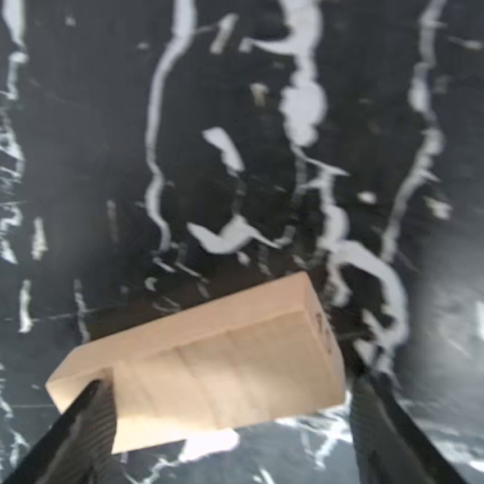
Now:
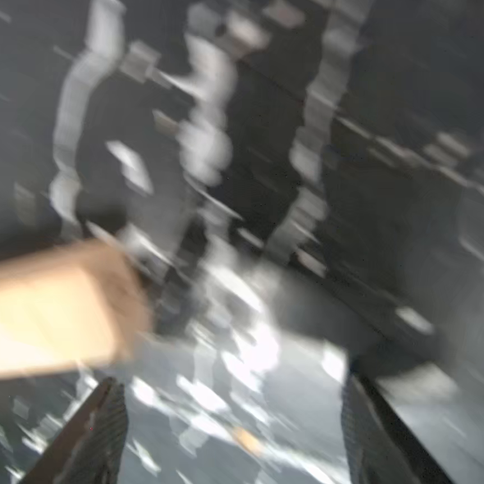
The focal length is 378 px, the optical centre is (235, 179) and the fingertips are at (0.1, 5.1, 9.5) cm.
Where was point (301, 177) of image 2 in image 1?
[423, 118]
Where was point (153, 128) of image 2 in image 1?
[252, 104]
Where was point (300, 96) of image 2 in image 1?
[413, 28]
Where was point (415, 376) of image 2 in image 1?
out of view
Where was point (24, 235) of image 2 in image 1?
[119, 255]
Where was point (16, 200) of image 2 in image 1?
[109, 218]
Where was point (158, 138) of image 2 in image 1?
[258, 113]
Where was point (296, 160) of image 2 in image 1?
[416, 100]
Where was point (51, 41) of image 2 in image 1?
[135, 38]
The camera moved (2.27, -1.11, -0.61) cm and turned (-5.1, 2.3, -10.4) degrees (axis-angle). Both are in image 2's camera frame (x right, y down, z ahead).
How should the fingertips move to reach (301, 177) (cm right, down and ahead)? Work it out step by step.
Same point in image 1: (423, 118)
Lens distortion: small
Corrected for the turn = (423, 118) rotated by (5.1, -2.3, 10.4) degrees = (418, 118)
Parallax in x = 418 - 301 = 117 px
Pixels from centre = 418 - 235 = 183 px
Depth = (focal length × move right - pixels from centre × move ahead) / parallax = (378 × 2.27 - 183 × (-0.61)) / 117 = (858.06 - (-111.63)) / 117 = 969.69 / 117 = 8.3 cm
Right of the camera = (x - centre x) × depth / focal length = (301 - 235) × 8.3 / 378 = 1.4 cm
Down from the camera = (y - centre y) × depth / focal length = (177 - 179) × 8.3 / 378 = 0.0 cm
Offset = (right, down, depth) - fingertips = (1.4, 0.0, 8.3) - (0.1, 5.1, 9.5) = (1.3, -5.1, -1.2) cm
Between the fingers? no
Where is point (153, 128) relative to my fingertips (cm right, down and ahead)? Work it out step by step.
Same point in image 1: (252, 104)
Lens distortion: small
Corrected for the turn = (252, 104) rotated by (5.1, -2.3, 10.4) degrees = (254, 72)
Parallax in x = 254 - 153 = 101 px
Pixels from centre = 254 - 235 = 19 px
Depth = (focal length × move right - pixels from centre × move ahead) / parallax = (378 × 2.27 - 19 × (-0.61)) / 101 = (858.06 - (-11.59)) / 101 = 869.65 / 101 = 8.6 cm
Right of the camera = (x - centre x) × depth / focal length = (153 - 235) × 8.6 / 378 = -1.9 cm
Down from the camera = (y - centre y) × depth / focal length = (128 - 179) × 8.6 / 378 = -1.2 cm
Offset = (right, down, depth) - fingertips = (-1.9, -1.2, 8.6) - (0.1, 5.1, 9.5) = (-2.0, -6.3, -0.9) cm
Between the fingers? no
